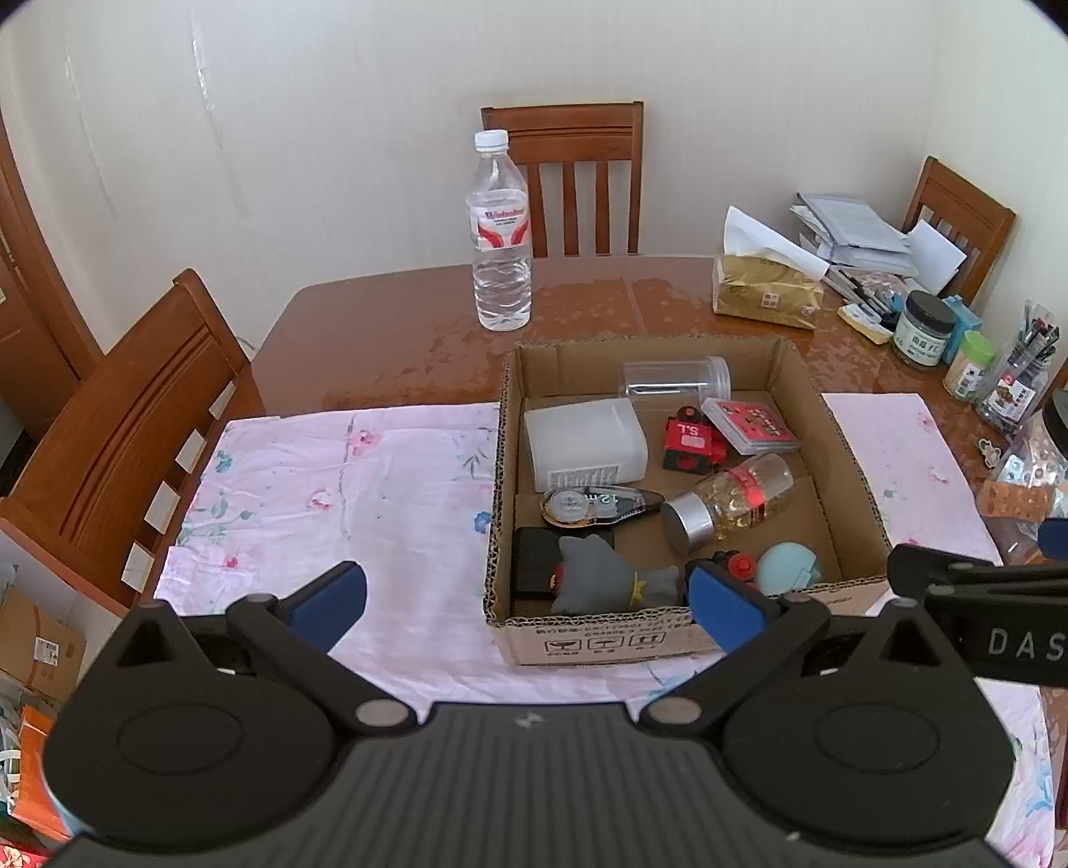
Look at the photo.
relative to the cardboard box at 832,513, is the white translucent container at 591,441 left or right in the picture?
Left.

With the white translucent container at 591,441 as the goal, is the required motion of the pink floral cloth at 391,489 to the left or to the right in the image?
Right.

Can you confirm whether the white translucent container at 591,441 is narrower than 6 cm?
No.

